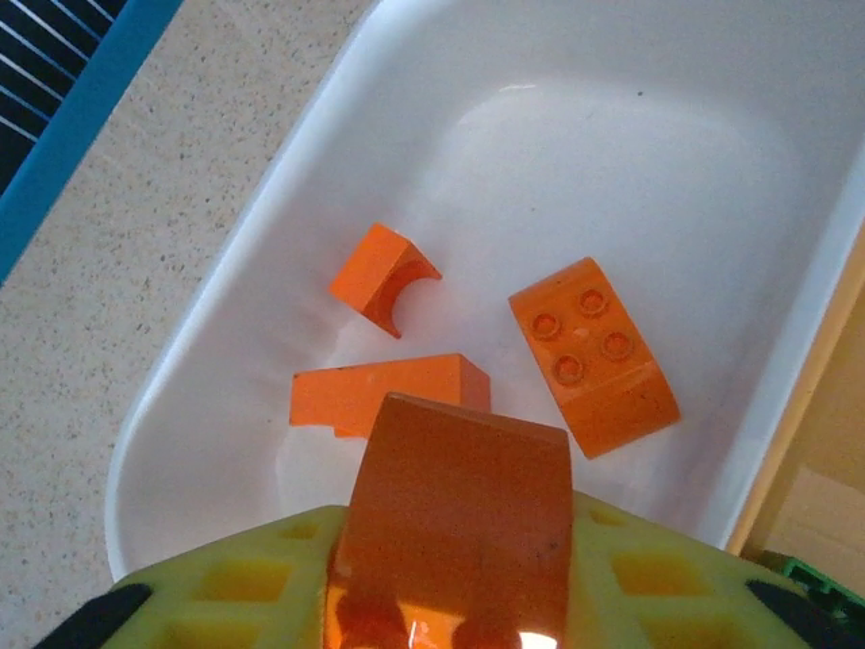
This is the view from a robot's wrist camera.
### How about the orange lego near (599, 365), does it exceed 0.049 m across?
no

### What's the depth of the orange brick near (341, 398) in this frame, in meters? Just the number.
0.18

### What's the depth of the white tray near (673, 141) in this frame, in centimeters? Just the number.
19

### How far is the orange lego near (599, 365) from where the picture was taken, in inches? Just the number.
6

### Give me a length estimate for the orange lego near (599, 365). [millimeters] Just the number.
58

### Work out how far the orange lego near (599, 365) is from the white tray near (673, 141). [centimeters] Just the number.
9

